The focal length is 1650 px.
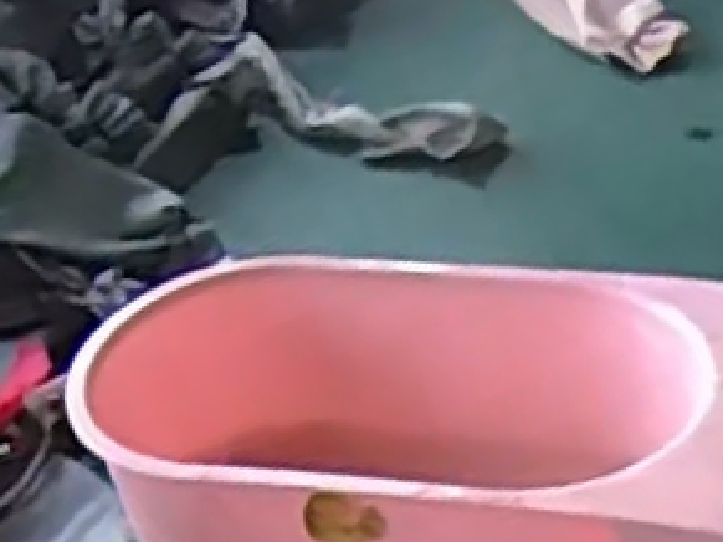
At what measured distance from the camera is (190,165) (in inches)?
37.02

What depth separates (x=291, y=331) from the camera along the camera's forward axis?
0.680 meters

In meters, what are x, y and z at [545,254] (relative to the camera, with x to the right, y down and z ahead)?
(0.094, -0.008, 0.840)

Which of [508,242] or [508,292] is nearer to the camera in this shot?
[508,292]

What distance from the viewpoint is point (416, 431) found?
0.670 metres

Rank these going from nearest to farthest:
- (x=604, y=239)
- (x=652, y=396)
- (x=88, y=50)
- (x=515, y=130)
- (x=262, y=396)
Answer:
1. (x=652, y=396)
2. (x=262, y=396)
3. (x=604, y=239)
4. (x=515, y=130)
5. (x=88, y=50)

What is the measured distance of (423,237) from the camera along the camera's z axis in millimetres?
862

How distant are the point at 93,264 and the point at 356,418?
0.195 metres

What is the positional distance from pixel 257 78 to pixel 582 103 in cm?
19.4

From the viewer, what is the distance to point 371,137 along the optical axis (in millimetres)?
944

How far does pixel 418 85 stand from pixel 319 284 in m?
0.369

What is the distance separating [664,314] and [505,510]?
0.124 metres

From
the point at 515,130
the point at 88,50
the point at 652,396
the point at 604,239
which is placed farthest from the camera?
the point at 88,50

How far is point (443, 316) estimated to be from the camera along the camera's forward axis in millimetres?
655

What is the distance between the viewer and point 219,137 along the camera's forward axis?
964mm

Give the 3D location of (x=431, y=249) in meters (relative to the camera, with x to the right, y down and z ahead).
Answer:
(0.036, -0.011, 0.853)

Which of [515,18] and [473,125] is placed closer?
[473,125]

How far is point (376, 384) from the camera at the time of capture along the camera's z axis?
0.672 m

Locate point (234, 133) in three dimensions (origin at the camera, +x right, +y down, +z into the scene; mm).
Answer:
(-74, -81, 973)

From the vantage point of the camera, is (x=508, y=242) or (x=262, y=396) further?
(x=508, y=242)

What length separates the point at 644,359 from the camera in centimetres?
62.9

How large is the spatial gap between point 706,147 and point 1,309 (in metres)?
0.389

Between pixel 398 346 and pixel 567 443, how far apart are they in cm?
7.8
